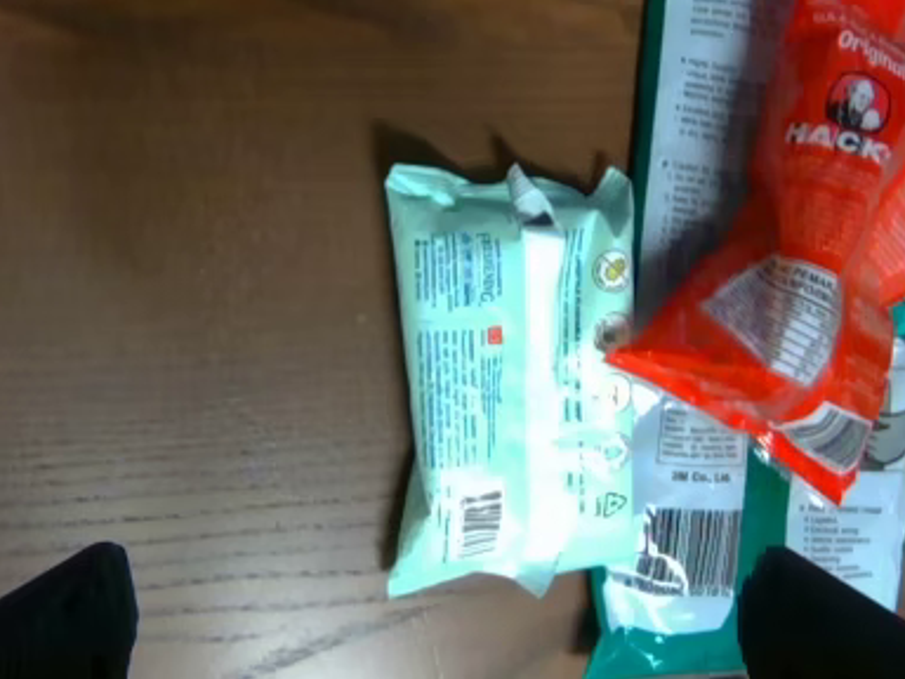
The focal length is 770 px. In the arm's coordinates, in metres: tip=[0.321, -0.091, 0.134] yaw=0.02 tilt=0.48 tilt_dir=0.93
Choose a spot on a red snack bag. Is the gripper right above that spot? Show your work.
Red snack bag: at (894, 140)
Going straight down, the gripper lands at: (282, 387)
Gap right in the image ≈ 0.160 m
Gap up in the image ≈ 0.074 m
Image right, in the arm's axes = (cos(yaw), sin(yaw)) = (cos(0.02), sin(0.02)) = (1.000, 0.020)
Image up, in the arm's axes = (-sin(yaw), cos(yaw)) = (-0.020, 1.000)
Move = gap right × image right + gap up × image up = 0.160 × (1.000, 0.020) + 0.074 × (-0.020, 1.000) = (0.159, 0.077) m
New position = tip + move = (0.321, -0.091) + (0.159, 0.077) = (0.480, -0.014) m
Distance to move = √(0.159² + 0.077²) = 0.177 m
Lined up (within 0.02 m)? 0.177 ≥ 0.02, so no
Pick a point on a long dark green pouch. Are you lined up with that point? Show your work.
Long dark green pouch: at (722, 508)
Going straight down, the gripper lands at: (282, 387)
Gap right in the image ≈ 0.147 m
Gap up in the image ≈ -0.046 m
Image right, in the arm's axes = (cos(yaw), sin(yaw)) = (cos(0.02), sin(0.02)) = (1.000, 0.020)
Image up, in the arm's axes = (-sin(yaw), cos(yaw)) = (-0.020, 1.000)
Move = gap right × image right + gap up × image up = 0.147 × (1.000, 0.020) + (-0.046) × (-0.020, 1.000) = (0.148, -0.043) m
New position = tip + move = (0.321, -0.091) + (0.148, -0.043) = (0.469, -0.134) m
Distance to move = √(0.148² + (-0.043)²) = 0.154 m
Lined up (within 0.02 m)? 0.154 ≥ 0.02, so no
